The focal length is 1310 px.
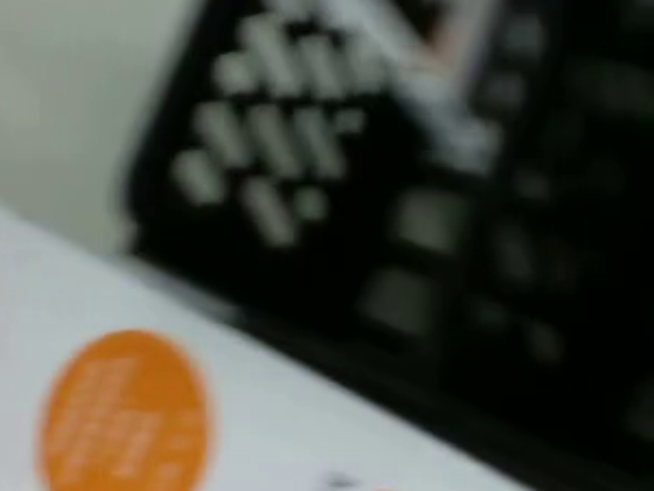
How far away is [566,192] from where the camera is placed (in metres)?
0.292

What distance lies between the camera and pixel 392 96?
0.366 metres

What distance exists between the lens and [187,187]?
0.316m

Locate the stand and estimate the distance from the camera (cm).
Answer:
(576,270), 30.2 cm

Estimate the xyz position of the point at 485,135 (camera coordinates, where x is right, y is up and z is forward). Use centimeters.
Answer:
(3.3, 2.3, 27.5)

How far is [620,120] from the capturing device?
30.1 cm

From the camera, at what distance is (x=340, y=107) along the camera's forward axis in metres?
0.352

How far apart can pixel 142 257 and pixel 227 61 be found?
0.052 m

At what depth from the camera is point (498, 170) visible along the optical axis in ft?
0.892

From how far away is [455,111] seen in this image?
0.880ft

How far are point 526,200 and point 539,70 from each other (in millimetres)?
27

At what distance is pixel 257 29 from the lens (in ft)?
1.059

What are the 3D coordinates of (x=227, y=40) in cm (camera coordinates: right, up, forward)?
(-2.4, 4.9, 31.6)

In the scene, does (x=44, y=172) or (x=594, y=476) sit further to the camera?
(x=44, y=172)

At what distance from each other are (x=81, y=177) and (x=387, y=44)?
0.652 ft

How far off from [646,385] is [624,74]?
7.7cm
